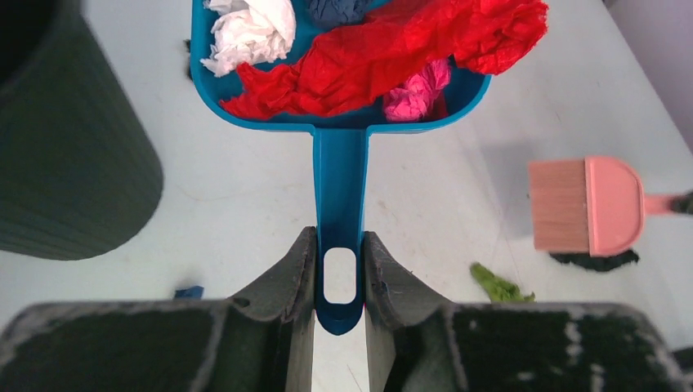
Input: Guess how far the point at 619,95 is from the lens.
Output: About 67.2 cm.
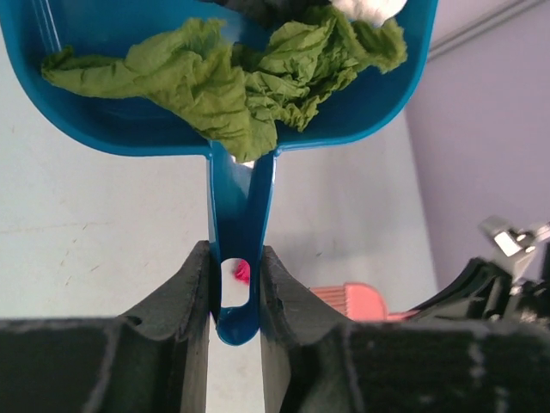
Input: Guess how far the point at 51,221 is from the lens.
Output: About 37.8 cm.
